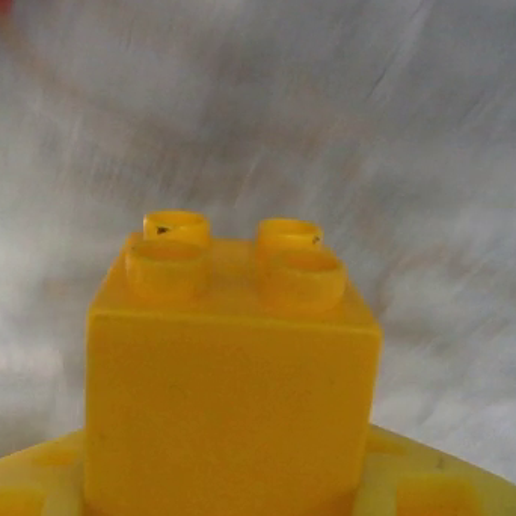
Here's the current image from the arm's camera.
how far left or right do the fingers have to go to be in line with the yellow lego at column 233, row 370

right: 0.2 cm

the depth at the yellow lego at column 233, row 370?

approximately 6.4 cm

